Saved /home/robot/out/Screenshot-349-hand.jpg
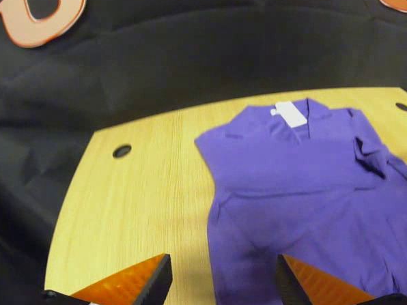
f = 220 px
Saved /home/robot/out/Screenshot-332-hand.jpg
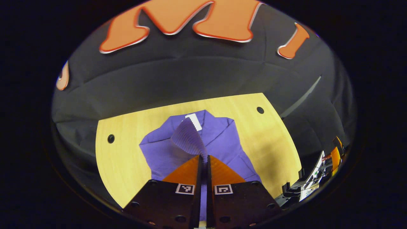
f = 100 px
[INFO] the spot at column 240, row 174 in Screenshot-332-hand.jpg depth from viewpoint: 0.338 m.
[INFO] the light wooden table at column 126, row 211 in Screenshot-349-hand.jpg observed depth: 0.390 m.
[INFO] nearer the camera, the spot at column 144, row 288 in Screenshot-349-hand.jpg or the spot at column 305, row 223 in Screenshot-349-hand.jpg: The spot at column 144, row 288 in Screenshot-349-hand.jpg.
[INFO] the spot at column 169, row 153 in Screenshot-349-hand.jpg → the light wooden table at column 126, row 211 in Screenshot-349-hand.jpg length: 0.181 m.
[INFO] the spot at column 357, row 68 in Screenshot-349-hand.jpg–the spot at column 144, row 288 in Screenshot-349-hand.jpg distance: 0.788 m.
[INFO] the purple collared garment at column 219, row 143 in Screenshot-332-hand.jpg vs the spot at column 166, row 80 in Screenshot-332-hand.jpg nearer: The spot at column 166, row 80 in Screenshot-332-hand.jpg.
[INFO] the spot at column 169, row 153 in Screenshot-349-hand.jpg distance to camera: 0.503 m.
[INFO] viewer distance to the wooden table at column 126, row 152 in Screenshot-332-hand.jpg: 0.342 m.
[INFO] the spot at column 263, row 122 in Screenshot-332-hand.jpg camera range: 0.507 m.
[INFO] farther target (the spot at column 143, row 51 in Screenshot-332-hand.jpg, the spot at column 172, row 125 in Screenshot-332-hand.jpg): The spot at column 172, row 125 in Screenshot-332-hand.jpg.
